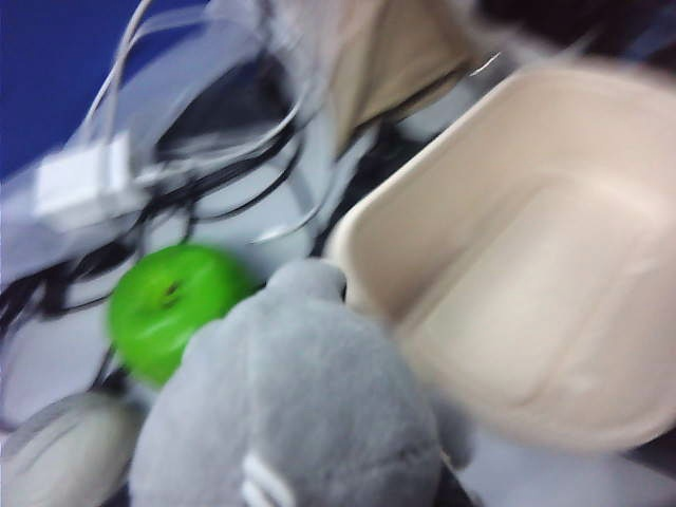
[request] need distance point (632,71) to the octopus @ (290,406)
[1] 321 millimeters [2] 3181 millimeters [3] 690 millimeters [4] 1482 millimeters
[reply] 1
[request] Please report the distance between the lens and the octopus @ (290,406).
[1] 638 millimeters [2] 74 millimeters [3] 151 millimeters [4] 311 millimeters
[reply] 2
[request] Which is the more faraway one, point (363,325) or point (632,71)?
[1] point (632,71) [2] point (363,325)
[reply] 1
